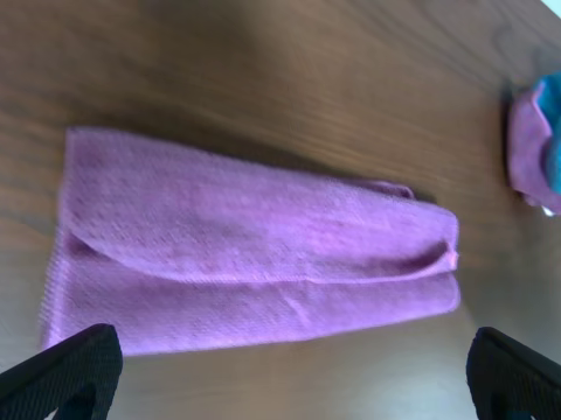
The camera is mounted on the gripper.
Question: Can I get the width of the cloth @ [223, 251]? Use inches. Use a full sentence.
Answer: The width across the cloth @ [223, 251] works out to 4 inches.

